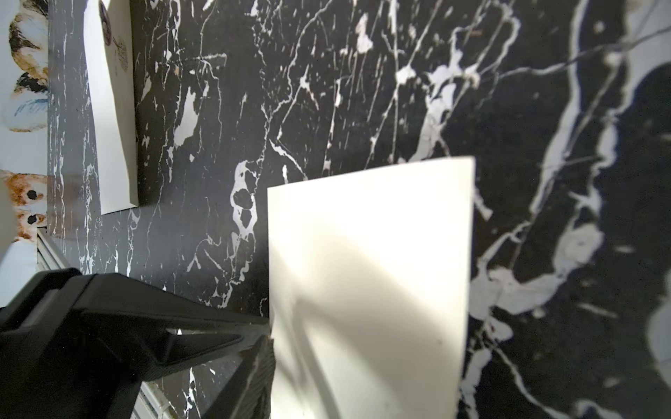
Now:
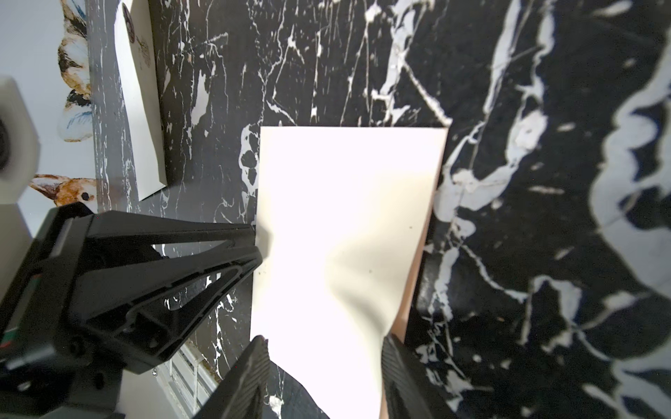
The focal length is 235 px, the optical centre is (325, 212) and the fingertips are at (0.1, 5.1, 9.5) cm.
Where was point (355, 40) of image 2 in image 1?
[382, 99]
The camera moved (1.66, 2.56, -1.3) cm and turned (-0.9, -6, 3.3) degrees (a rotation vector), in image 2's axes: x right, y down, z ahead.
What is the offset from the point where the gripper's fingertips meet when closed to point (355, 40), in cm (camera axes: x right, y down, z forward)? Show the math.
In image 1: (382, 99)
Lens distortion: small
With the camera's turn undone = (382, 99) rotated by (0.9, 6, -3.3) degrees = (402, 87)
Disparity in x = 402 - 355 = 47 px
Pixels from centre = 402 - 325 = 77 px
Depth = (focal length * move right - pixels from centre * move ahead) / disparity = (235 * 1.66 - 77 * (-1.3)) / 47 = (390.1 - (-100.1)) / 47 = 490.2 / 47 = 10.4 cm
Right of the camera: about 1.3 cm
Down from the camera: about -7.1 cm
From the fingertips = (right, down, depth) - fingertips = (1.3, -7.1, 10.4) - (0.1, 5.1, 9.5) = (1.2, -12.2, 0.9) cm
Would the fingertips close on that exact spot? no
